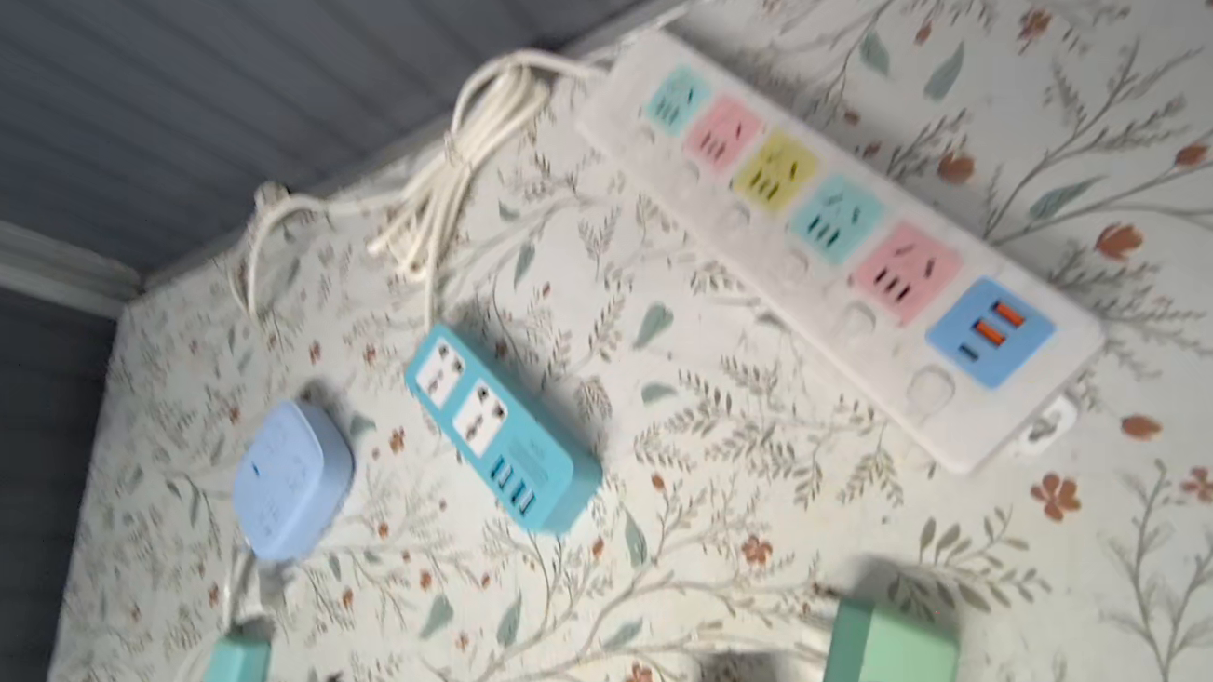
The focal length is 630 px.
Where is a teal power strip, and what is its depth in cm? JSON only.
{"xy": [532, 462], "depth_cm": 36.2}
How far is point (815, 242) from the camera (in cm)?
30.3
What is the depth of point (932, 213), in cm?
27.9
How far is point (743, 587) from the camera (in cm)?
31.3
